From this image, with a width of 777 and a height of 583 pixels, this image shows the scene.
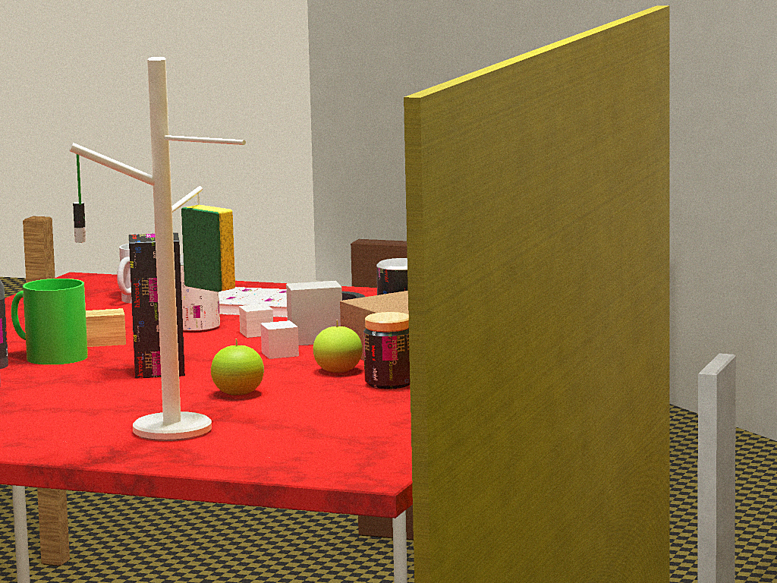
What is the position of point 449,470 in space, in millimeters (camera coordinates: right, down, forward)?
(73, 212, 2908)

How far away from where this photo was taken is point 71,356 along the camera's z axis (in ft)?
11.70

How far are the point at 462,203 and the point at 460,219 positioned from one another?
0.75 inches

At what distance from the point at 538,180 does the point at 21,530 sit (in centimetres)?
255.5

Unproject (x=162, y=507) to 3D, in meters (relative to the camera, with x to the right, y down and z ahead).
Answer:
(-0.564, 0.539, 6.119)

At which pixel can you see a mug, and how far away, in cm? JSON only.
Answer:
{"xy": [52, 321], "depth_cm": 354.8}

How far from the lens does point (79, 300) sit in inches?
140.37

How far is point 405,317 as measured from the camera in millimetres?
3370

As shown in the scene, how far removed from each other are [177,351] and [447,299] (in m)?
0.45

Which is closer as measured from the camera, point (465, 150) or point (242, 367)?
point (465, 150)

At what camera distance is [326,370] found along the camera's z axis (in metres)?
3.46

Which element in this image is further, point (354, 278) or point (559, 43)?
point (354, 278)

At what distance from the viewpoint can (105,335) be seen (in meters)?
3.67

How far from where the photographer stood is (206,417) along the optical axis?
10.439ft

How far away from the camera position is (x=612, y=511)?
142.73 inches

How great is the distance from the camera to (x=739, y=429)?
264.75 inches

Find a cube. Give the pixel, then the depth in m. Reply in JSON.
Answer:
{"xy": [279, 339], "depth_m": 3.562}

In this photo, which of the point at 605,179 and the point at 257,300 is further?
the point at 257,300

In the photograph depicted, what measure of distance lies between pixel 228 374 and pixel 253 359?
42 millimetres
